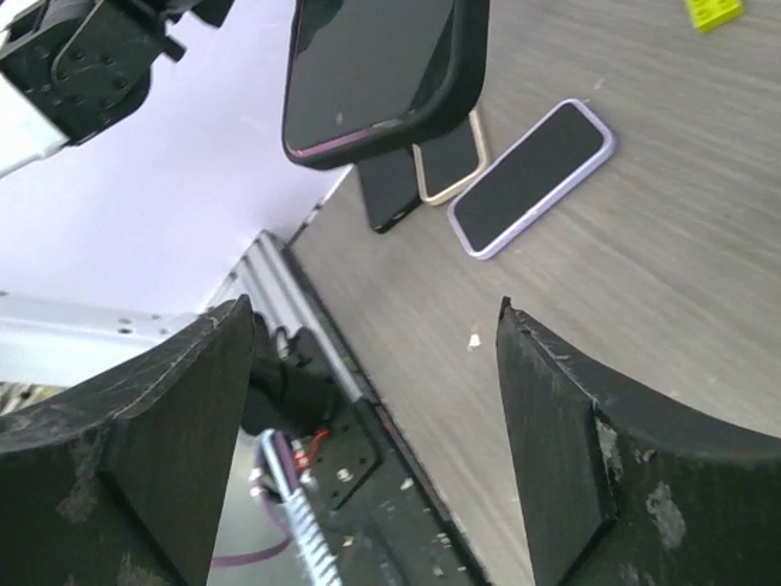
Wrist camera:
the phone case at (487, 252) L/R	right
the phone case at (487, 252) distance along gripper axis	250 mm
